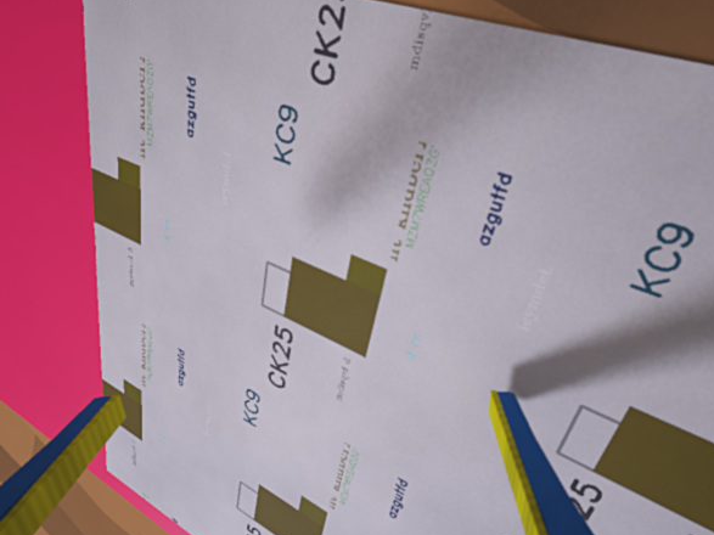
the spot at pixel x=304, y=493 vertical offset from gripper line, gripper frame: 2 inches down
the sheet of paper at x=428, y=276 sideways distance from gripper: 1 inch right
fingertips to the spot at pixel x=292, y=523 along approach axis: 1 inch
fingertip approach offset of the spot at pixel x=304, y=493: 1 inch
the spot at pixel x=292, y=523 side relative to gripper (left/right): left
